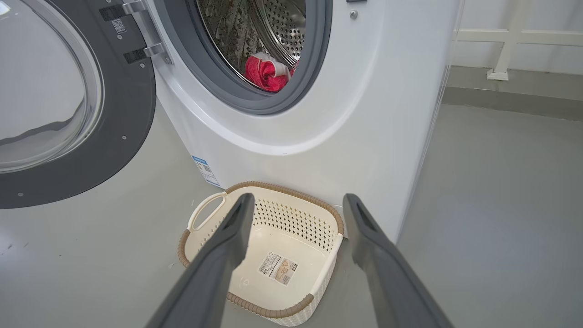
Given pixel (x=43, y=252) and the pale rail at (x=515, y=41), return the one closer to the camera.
Pixel (x=43, y=252).
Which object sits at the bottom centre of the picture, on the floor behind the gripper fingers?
A cream plastic basket
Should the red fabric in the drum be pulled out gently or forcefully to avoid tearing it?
Gently
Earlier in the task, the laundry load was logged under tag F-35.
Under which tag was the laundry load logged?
Tag F-35
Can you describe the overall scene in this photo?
A white front-loading washing machine stands on a grey floor with its round door open and some red and white fabric inside the drum. A cream basket with a brown rim sits on the floor in front of it. Two dark gripper fingers reach in from the bottom of the view.
